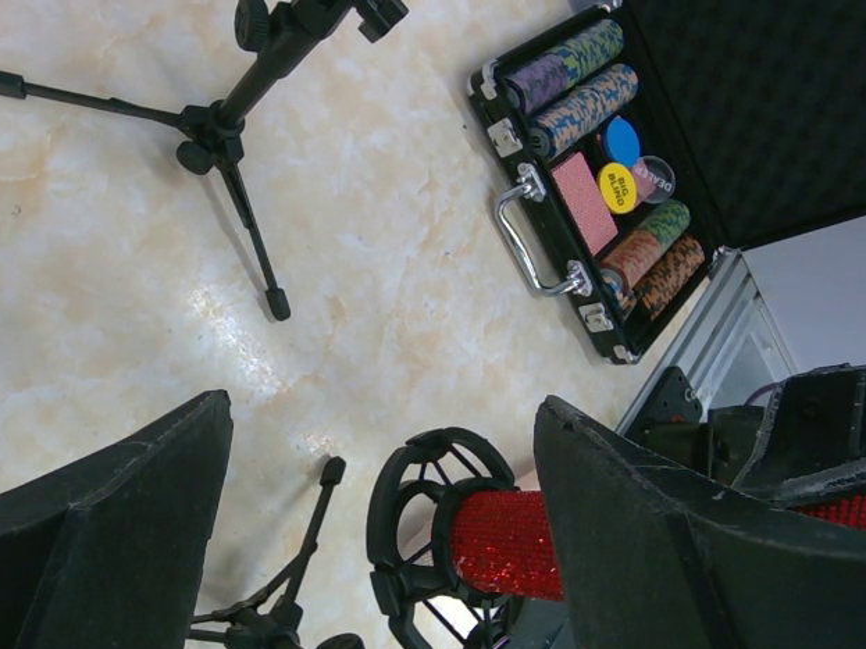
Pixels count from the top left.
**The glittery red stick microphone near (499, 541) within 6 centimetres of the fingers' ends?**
No

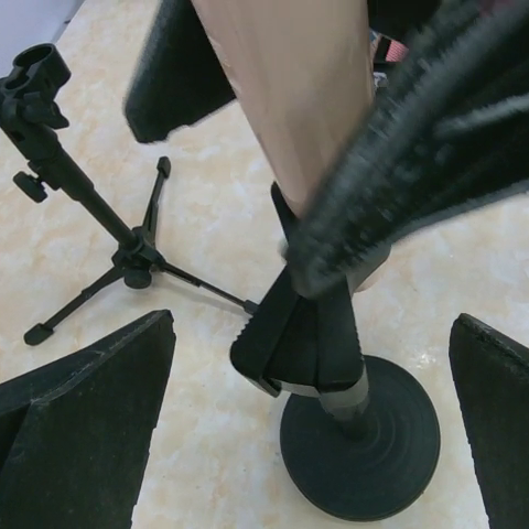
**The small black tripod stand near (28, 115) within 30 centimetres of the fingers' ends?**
Yes

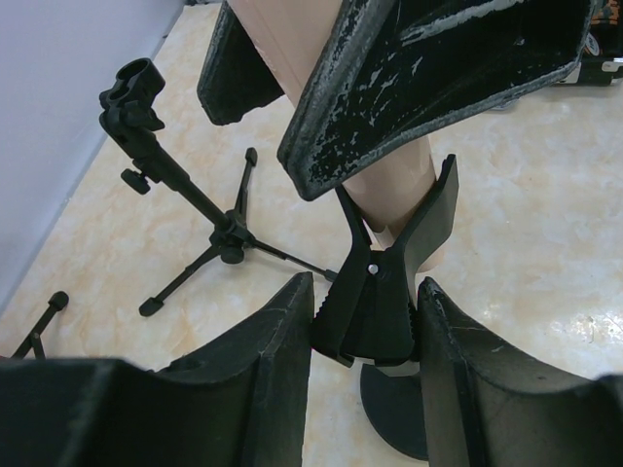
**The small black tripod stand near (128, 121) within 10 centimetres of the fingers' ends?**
No

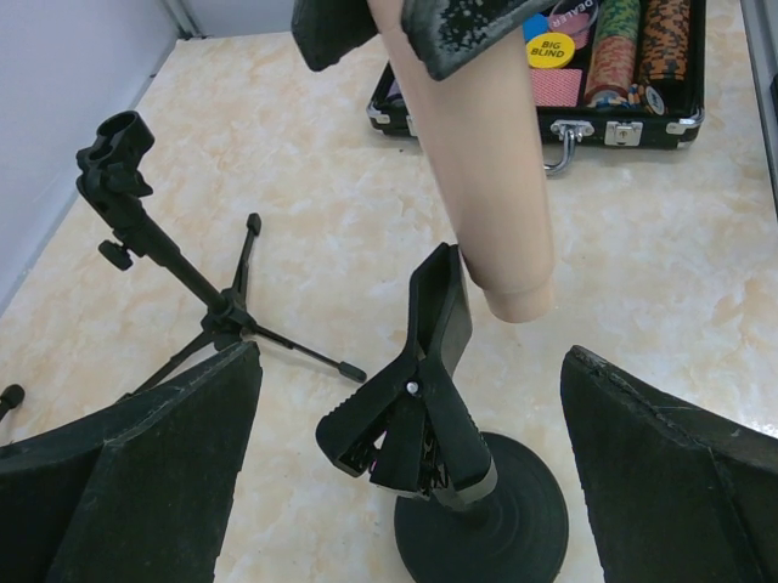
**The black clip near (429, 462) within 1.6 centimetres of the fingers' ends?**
No

